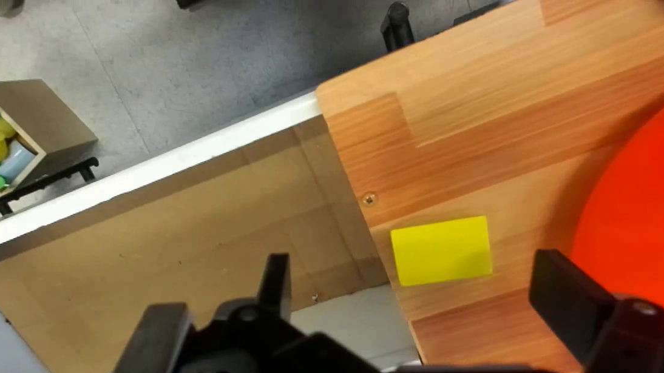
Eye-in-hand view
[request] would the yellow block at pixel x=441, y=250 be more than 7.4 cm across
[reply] no
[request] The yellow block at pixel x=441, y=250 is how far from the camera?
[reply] 23 cm
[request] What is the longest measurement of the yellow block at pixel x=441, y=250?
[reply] 5 cm
